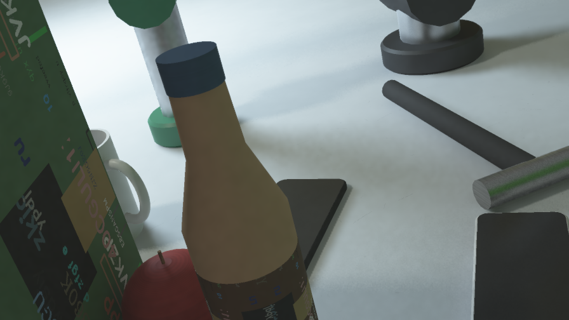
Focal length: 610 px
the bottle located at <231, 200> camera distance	300 millimetres
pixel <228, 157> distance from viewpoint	298 millimetres
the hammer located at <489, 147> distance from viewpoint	570 millimetres
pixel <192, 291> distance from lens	402 millimetres
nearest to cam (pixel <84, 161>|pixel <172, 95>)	pixel <172, 95>
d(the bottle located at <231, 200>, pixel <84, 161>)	175 millimetres
